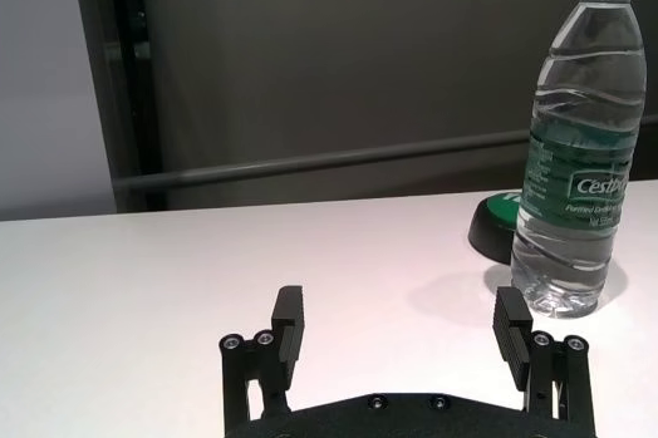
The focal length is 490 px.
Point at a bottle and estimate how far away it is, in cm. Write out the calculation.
Location: (592, 83)
Edge pixels: (532, 123), (634, 144)
Apparent size = √((634 − 532)² + (144 − 123)²) = 104 px
Physical size ≈ 5.7 cm
Depth = focal length × physical size / apparent size = 490 × 5.7 / 104 = 26.9 cm
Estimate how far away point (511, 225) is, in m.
0.383
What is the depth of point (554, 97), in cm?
28.1
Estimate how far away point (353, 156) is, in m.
0.752
